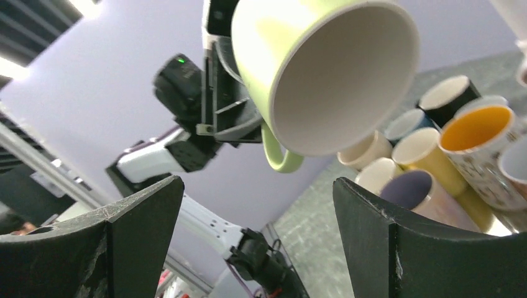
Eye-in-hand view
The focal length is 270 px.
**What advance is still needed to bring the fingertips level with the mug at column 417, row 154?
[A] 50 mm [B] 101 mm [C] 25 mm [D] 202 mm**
D

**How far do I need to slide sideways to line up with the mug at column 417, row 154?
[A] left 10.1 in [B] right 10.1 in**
B

